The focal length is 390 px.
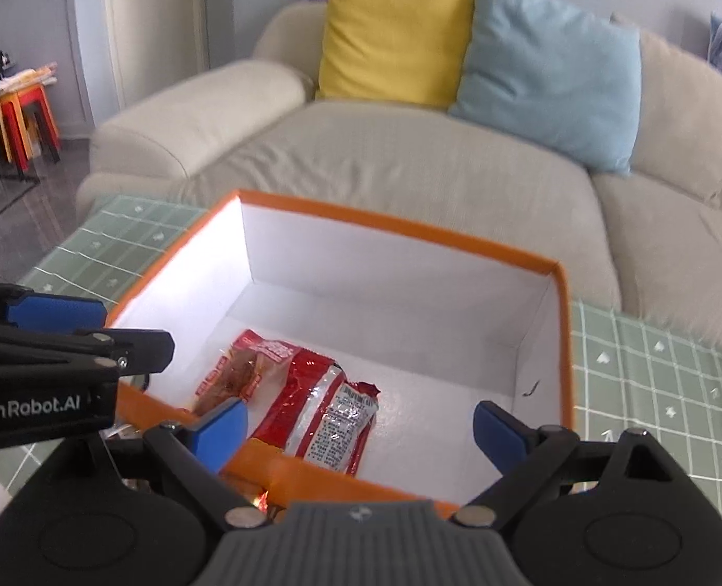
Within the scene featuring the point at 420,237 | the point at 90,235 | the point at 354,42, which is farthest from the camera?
the point at 354,42

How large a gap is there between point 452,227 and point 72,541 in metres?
0.52

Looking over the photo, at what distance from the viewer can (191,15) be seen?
2.00m

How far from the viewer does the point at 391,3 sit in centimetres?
76.6

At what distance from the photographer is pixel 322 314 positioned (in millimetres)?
384

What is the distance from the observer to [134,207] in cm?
53.2

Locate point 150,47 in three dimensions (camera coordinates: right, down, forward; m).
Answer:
(-1.295, -1.543, 1.807)

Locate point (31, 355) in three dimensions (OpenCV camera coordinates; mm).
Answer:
(-88, 15, 76)

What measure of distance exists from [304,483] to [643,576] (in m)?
0.17

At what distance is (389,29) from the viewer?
0.80 meters

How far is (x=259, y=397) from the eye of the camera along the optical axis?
0.30 m

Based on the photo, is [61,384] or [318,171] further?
[318,171]

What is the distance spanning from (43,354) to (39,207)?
2051 mm

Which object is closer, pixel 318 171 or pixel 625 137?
pixel 318 171

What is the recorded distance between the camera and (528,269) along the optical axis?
299 millimetres

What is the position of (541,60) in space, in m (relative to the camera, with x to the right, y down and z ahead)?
(0.394, -0.517, 0.683)

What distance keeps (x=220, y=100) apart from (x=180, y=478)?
87.6 cm

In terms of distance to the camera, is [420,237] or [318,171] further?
[318,171]

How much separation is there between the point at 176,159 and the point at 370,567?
0.74 meters

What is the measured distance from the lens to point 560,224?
54.3 centimetres

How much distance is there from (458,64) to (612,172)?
1.439ft

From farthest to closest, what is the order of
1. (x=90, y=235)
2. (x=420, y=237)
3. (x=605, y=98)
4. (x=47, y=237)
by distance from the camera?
(x=47, y=237) → (x=605, y=98) → (x=90, y=235) → (x=420, y=237)

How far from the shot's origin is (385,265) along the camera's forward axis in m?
0.35
